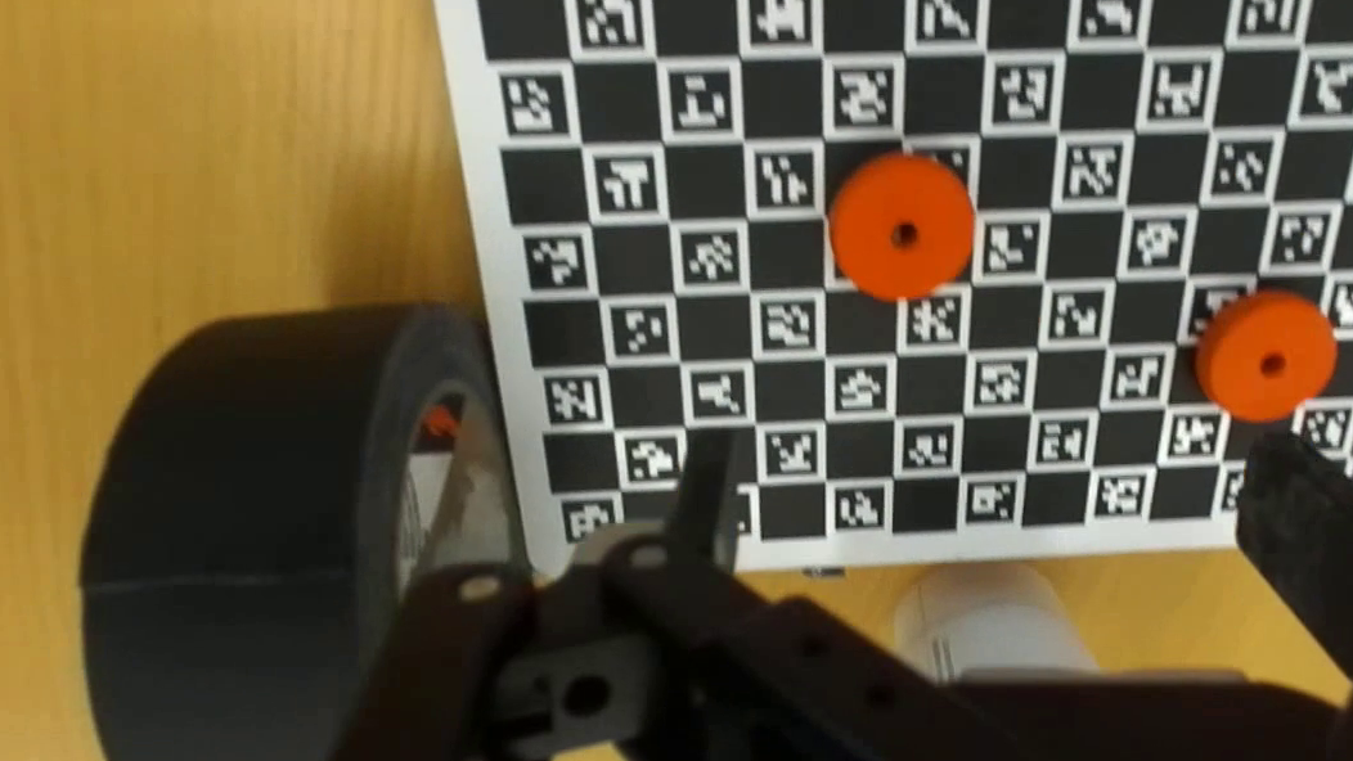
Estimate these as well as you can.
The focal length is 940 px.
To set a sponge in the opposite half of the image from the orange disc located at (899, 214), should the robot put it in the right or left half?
Left
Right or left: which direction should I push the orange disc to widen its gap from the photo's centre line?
Right
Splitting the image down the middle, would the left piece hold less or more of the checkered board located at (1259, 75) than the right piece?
Less
